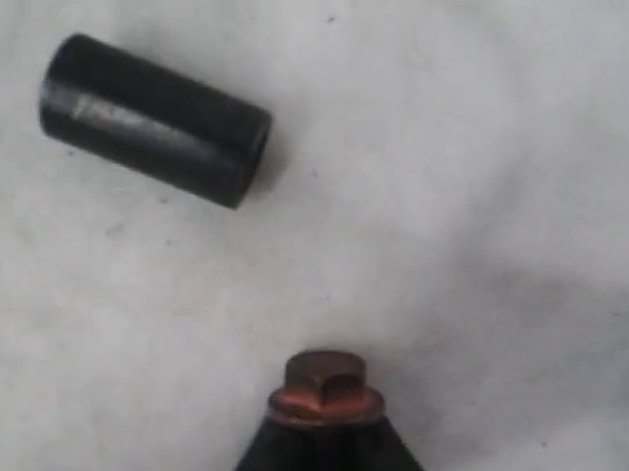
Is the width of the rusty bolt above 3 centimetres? nope
